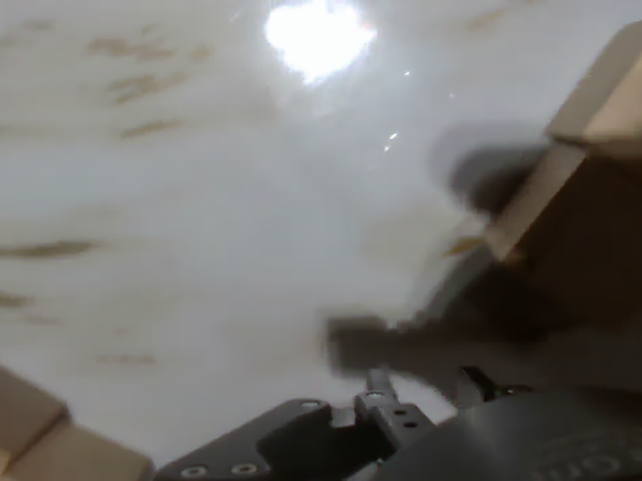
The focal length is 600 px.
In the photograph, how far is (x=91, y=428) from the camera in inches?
12.08

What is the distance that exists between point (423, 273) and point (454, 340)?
34 millimetres

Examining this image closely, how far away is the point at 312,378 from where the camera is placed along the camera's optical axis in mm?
286

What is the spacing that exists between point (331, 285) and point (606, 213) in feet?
0.389

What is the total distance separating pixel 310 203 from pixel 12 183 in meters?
0.139

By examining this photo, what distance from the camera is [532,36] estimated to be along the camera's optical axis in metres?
0.240

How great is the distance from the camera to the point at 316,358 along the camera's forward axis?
28.3 cm

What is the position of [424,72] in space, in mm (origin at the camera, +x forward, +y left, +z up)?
(248, -42, 69)

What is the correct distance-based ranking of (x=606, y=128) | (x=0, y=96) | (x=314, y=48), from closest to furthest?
(x=606, y=128)
(x=314, y=48)
(x=0, y=96)

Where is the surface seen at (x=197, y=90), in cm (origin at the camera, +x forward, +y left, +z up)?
(26.1, 5.3, 6.5)

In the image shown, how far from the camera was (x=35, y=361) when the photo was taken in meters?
0.302

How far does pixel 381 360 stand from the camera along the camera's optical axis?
0.917ft

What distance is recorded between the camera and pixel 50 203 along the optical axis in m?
0.281

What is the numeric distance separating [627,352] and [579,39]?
0.134 m

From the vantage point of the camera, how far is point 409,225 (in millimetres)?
264

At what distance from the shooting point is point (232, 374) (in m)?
0.290

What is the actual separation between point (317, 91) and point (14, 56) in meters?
0.135

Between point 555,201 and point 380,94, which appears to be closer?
point 555,201

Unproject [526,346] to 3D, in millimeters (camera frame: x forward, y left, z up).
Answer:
(270, -91, -47)

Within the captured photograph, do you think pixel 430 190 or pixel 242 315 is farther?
pixel 242 315

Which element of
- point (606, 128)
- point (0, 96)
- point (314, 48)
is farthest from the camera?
point (0, 96)

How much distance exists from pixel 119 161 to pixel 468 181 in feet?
0.506

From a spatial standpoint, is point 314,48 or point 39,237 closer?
point 314,48
